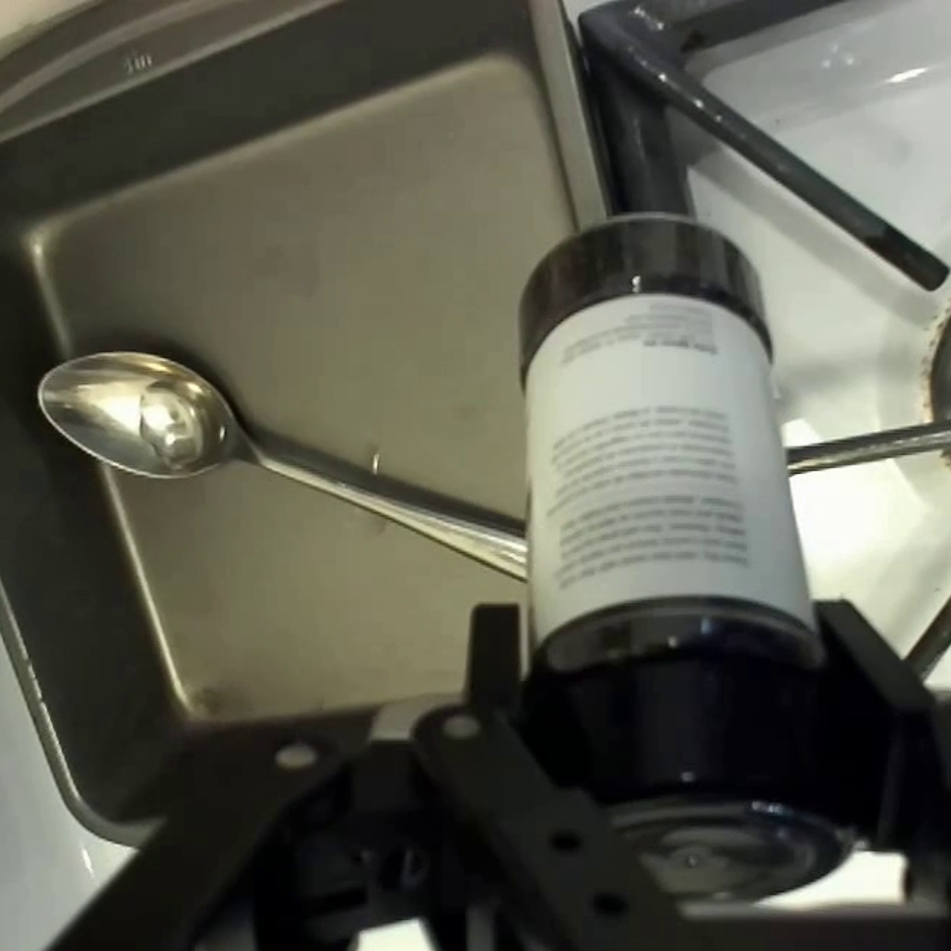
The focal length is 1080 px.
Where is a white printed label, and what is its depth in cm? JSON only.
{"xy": [664, 523], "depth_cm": 14.4}
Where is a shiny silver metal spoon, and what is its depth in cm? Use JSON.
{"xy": [129, 401], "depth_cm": 33.3}
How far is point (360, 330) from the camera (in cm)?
32.4
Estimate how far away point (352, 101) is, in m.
0.30
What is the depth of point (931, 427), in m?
0.28
